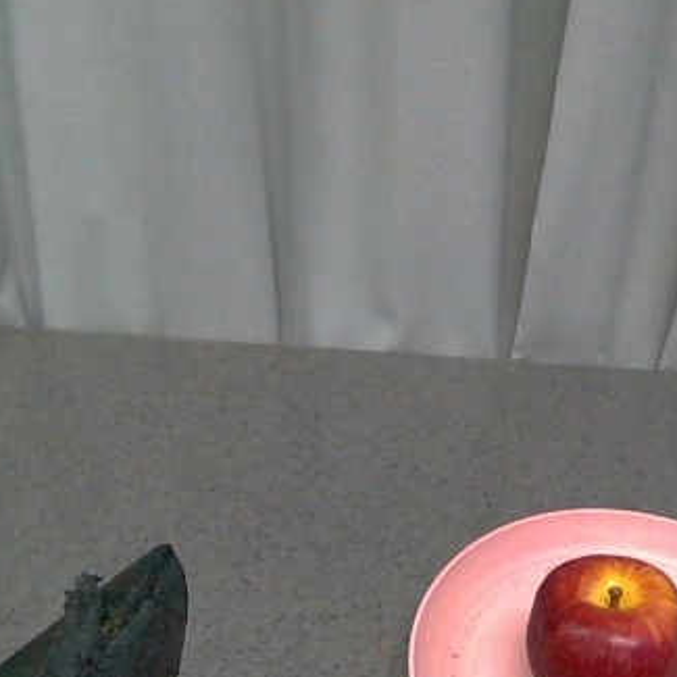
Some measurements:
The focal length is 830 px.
Would a 10 cm advance of the TCP along its approach vector fall short of the apple? Yes.
How much should the hand move up or down, in its own frame, to line up with the apple? 19.2 cm down.
What direction, left or right, puts the gripper in line with the apple? Right.
